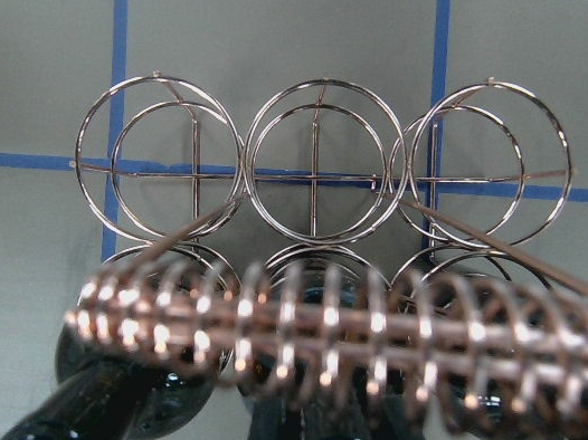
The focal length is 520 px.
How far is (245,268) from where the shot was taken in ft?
1.26

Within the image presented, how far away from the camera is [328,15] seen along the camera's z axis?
1.261 ft

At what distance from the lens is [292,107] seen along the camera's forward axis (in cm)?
38.4

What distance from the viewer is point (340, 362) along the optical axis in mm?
132

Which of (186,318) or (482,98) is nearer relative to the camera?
(186,318)

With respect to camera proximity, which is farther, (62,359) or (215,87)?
(215,87)

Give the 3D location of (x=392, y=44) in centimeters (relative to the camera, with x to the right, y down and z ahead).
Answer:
(7.3, -13.0, 38.5)

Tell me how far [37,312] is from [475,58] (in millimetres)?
377

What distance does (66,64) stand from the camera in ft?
1.26

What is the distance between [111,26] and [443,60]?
9.70 inches

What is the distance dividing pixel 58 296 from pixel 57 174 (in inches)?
3.58

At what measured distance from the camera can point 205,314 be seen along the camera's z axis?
0.15 m

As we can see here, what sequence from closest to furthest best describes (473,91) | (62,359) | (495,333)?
(495,333) < (62,359) < (473,91)

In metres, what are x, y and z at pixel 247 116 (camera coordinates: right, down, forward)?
(-0.034, -0.076, 0.384)

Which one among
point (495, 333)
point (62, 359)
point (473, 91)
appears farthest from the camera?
point (473, 91)

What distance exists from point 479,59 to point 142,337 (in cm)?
32.7

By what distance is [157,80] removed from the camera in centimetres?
37.9

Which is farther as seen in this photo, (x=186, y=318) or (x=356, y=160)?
(x=356, y=160)

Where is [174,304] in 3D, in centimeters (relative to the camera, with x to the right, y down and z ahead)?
(-3.7, 2.6, 16.0)

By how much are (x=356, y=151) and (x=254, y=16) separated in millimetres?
124

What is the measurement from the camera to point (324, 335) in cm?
12.7

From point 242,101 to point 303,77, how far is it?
49 mm

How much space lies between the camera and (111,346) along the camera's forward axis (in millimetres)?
178
